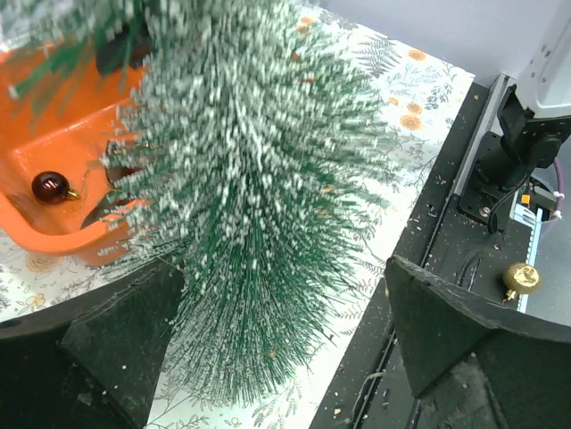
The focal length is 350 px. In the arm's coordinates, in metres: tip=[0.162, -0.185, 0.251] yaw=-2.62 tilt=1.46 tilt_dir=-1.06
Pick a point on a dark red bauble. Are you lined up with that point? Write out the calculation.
Dark red bauble: at (50, 187)
Spot straight below the gripper: (254, 371)
Offset right in the image ≈ -0.246 m
Offset up in the image ≈ 0.180 m
Image right, in the arm's axes = (cos(yaw), sin(yaw)) = (cos(-2.62), sin(-2.62)) = (-0.867, -0.498)
Image up, in the arm's axes = (-sin(yaw), cos(yaw)) = (0.498, -0.867)
Move = offset right × image right + offset up × image up = -0.246 × (-0.867, -0.498) + 0.180 × (0.498, -0.867) = (0.303, -0.034) m
Target = tip + move = (0.162, -0.185) + (0.303, -0.034) = (0.465, -0.219) m
Length of the move = √(0.303² + (-0.034)²) = 0.305 m
Lined up (within 0.02 m)? 0.305 ≥ 0.02, so no
